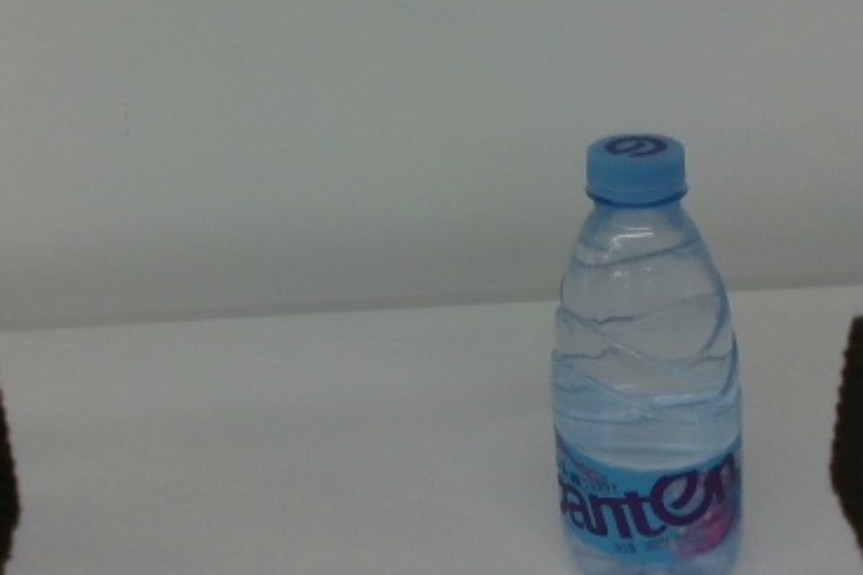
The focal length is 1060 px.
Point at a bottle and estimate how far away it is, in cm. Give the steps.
Position in the image: (646, 343)
Edge pixels: (554, 355), (737, 355)
Size in the image = 737 - 554 = 183 px
True size ~ 5.9 cm
Distance = focal length * true size / size in the image = 1060 * 5.9 / 183 = 34.2 cm
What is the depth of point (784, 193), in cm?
62.9
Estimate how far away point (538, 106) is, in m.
0.620
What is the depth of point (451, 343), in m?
0.567
